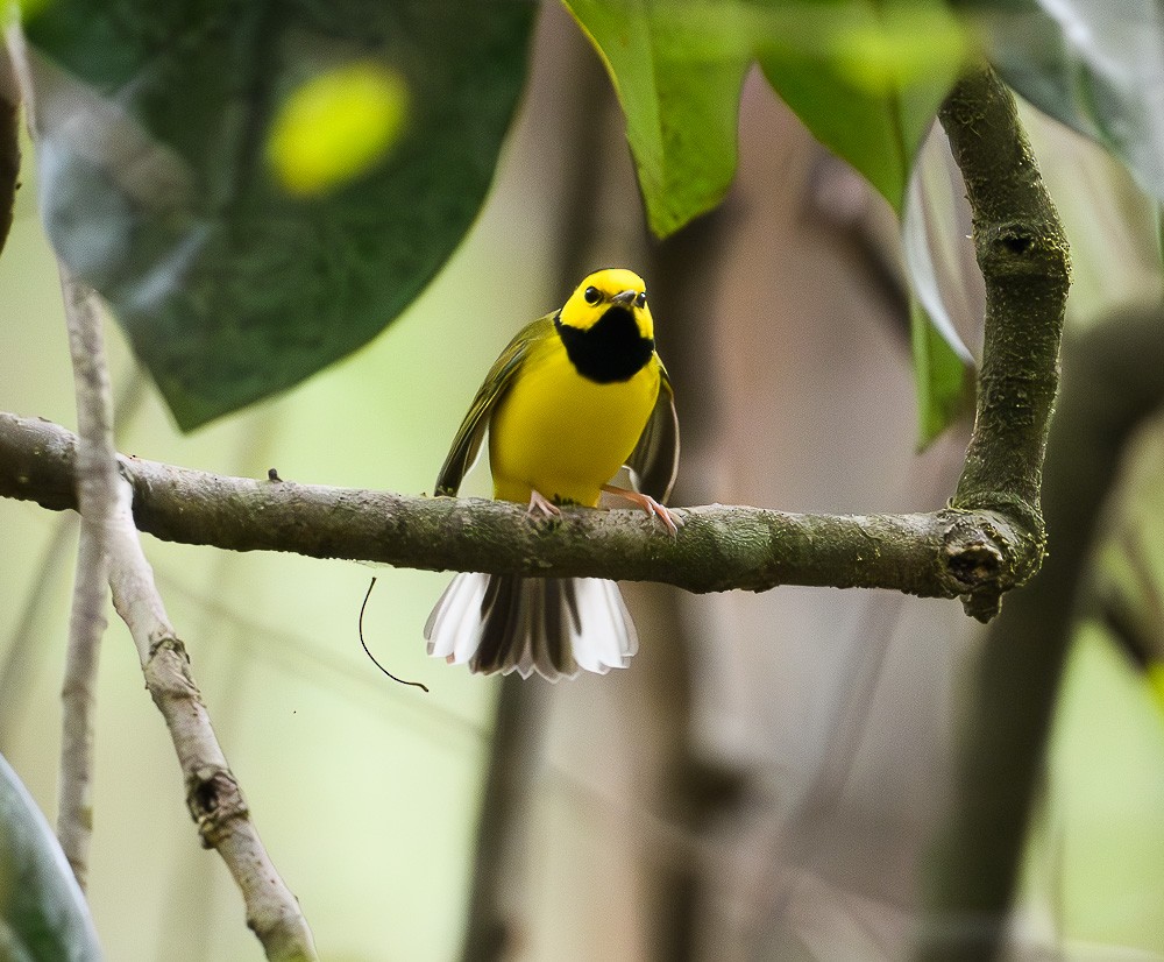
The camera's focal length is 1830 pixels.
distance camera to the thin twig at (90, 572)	50.5cm.
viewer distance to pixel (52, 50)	41.6cm.
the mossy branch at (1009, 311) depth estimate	62.9cm.
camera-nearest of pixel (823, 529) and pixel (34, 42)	Pixel (34, 42).
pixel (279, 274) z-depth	42.5cm.
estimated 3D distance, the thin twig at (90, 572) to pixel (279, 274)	12.7cm.
